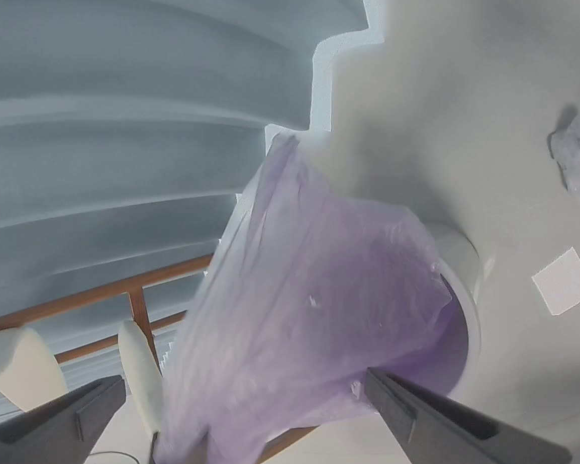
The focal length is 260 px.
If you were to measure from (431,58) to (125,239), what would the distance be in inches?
27.75

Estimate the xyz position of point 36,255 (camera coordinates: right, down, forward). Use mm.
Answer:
(-515, 37, 381)

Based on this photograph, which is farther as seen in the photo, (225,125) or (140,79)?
(225,125)

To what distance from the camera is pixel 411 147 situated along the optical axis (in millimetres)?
435

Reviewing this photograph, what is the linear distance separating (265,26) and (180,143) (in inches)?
10.37

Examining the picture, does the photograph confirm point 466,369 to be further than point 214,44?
No

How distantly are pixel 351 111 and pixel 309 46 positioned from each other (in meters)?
0.153

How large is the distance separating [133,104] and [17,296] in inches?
20.55

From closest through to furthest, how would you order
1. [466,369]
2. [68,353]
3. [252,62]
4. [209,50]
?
[466,369] < [209,50] < [252,62] < [68,353]

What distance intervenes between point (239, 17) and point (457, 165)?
0.411 m

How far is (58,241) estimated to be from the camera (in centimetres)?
41.3

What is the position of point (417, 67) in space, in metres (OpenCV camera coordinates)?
(0.226, -0.282, 0.395)

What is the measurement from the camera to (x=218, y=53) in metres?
0.350

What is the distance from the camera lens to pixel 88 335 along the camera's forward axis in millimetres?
655

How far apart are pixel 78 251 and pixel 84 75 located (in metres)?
0.388

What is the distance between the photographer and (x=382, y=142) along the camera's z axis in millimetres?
469

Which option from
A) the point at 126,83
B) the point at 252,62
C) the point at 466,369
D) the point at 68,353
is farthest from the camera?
the point at 68,353

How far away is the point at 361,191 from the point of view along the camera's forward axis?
1.698 feet

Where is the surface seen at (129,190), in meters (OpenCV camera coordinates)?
(-0.283, -0.079, 0.412)

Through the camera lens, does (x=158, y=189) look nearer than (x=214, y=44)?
No

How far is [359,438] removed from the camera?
0.579 metres

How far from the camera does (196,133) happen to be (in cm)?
49.2

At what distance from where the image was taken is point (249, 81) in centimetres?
40.1
